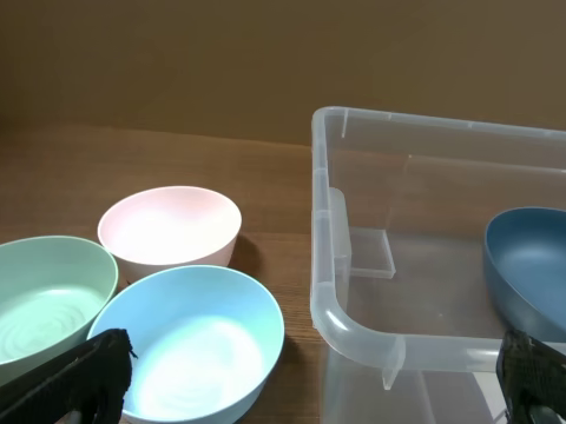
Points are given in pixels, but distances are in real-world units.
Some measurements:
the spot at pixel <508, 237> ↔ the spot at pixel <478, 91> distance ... 28.8 centimeters
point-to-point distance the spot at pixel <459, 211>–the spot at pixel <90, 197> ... 41.5 centimeters
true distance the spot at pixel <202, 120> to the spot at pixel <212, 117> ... 1.9 centimeters
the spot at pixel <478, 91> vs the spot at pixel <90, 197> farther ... the spot at pixel <478, 91>
